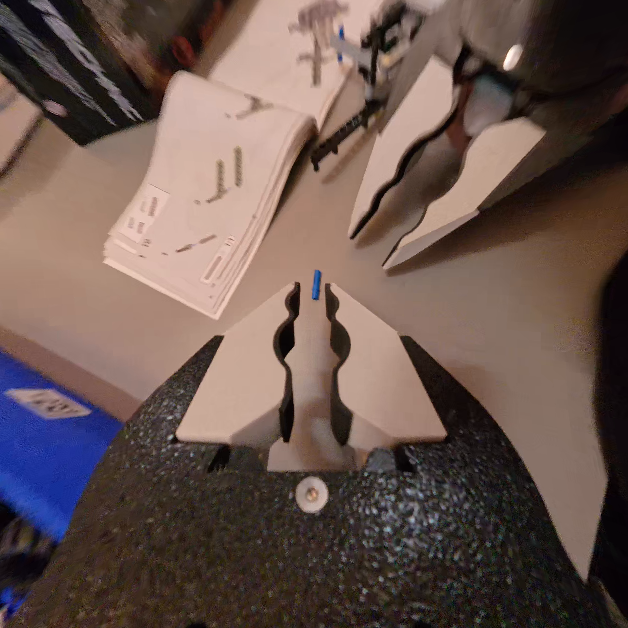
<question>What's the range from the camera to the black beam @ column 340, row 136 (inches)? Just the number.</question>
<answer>8.0</answer>
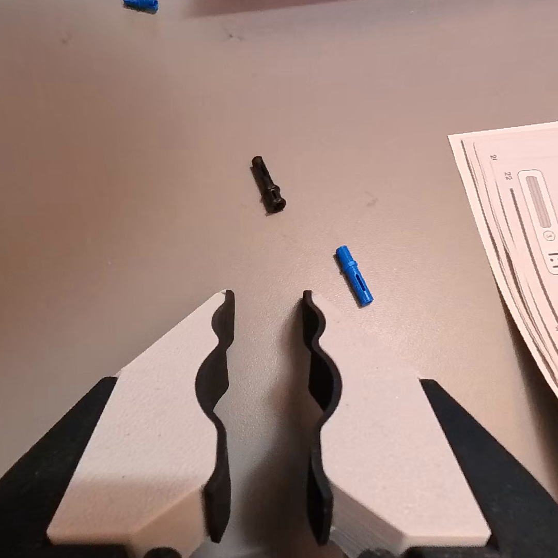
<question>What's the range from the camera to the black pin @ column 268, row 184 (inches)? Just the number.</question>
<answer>6.7</answer>
